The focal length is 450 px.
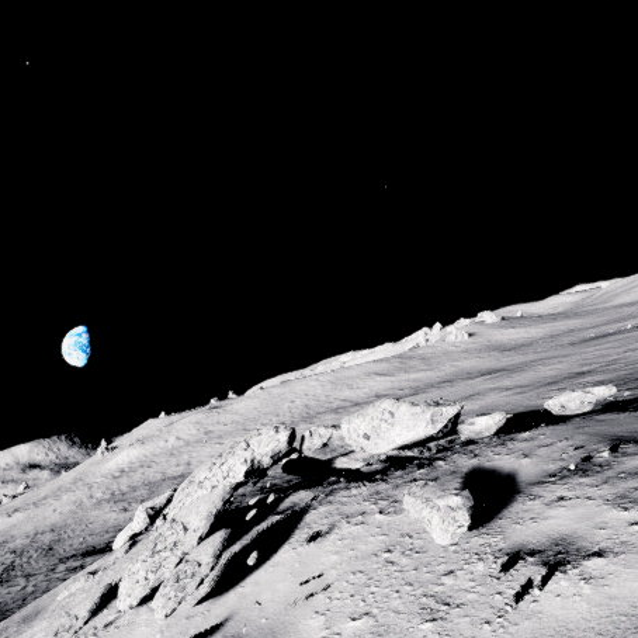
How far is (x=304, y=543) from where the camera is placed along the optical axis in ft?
16.3

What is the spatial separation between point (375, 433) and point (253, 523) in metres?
2.24

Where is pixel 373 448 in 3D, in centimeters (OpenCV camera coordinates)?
(70, 178, 600)

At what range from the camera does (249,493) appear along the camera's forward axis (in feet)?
91.4

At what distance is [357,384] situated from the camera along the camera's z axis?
72.0 meters

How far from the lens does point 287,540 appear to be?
5243 millimetres

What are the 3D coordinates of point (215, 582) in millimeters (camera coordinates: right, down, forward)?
(-1181, 3008, 4875)

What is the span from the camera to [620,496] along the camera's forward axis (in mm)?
3556

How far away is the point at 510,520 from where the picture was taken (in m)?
3.81

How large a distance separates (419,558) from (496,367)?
57.1 metres

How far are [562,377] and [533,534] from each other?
39.5 m

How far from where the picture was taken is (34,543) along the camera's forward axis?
3718cm

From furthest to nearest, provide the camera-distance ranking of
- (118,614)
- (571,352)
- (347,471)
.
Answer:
(571,352), (347,471), (118,614)

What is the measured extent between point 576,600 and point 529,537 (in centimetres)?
80

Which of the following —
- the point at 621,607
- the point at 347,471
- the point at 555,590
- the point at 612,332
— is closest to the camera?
the point at 621,607

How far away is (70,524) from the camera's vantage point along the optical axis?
41515 millimetres

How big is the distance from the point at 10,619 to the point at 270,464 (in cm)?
613

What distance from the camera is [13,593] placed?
1677 centimetres

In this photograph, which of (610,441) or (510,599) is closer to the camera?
(510,599)

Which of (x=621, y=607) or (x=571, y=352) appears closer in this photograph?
(x=621, y=607)

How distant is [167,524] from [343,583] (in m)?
3.05

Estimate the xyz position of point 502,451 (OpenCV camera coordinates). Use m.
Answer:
(2.11, 1.58, 5.31)

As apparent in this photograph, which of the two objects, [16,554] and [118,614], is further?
[16,554]
